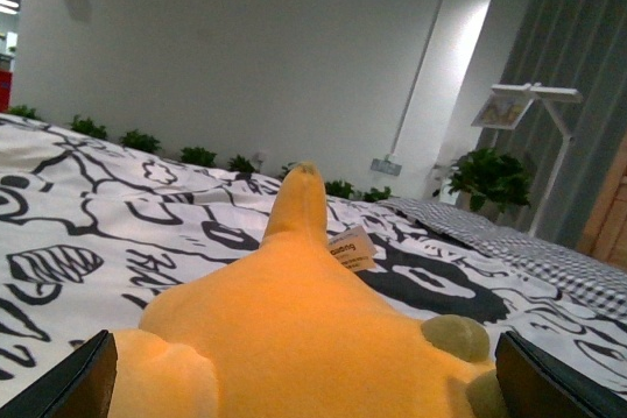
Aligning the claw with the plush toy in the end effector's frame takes 4 mm left and 31 mm down.
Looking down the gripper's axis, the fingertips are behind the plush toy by 16 mm.
